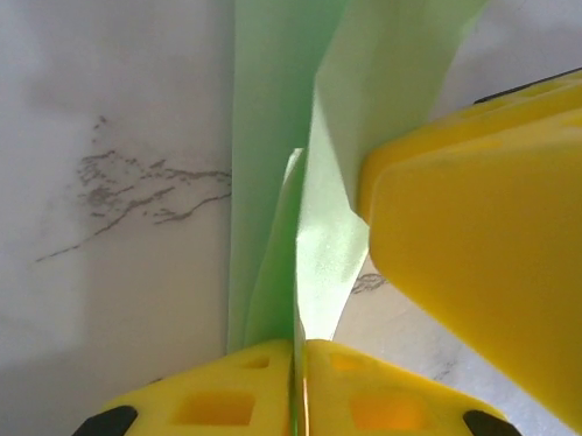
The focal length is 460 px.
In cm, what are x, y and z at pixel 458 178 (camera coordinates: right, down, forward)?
(1.9, -0.4, 5.1)

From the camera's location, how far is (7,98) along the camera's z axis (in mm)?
62

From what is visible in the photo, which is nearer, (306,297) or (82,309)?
(82,309)

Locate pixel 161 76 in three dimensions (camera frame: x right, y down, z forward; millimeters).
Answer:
(-21, -23, 73)

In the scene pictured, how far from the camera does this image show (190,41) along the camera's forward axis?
0.07 metres

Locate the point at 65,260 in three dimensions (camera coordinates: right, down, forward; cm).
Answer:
(-3.4, 0.6, 6.9)

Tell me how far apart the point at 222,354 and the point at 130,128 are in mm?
44

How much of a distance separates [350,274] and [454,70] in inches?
2.21

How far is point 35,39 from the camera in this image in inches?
2.49

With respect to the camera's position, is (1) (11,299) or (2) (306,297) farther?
(2) (306,297)

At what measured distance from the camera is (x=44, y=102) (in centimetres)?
6.5

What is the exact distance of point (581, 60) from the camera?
14.1 cm

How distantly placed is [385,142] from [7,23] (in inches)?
2.69

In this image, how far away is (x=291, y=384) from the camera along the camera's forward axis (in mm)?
72

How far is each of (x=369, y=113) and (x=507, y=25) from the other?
57 millimetres

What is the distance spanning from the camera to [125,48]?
2.74 inches

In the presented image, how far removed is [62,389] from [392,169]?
0.06 meters

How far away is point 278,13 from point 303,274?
0.161ft

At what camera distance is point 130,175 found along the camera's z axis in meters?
0.07

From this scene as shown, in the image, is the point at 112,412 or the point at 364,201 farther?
the point at 364,201

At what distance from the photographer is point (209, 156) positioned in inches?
3.12
